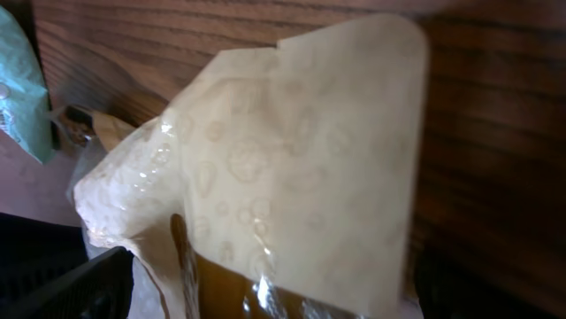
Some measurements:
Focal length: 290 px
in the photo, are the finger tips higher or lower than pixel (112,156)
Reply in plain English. The finger tips are lower in the photo.
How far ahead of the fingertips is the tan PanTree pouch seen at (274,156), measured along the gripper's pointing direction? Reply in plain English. About 0.007 meters.
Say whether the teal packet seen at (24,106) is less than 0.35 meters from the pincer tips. Yep
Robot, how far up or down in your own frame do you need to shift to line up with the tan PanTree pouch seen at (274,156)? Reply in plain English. Approximately 0.036 meters up.
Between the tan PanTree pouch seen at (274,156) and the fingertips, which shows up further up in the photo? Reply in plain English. The tan PanTree pouch seen at (274,156) is further up in the photo.
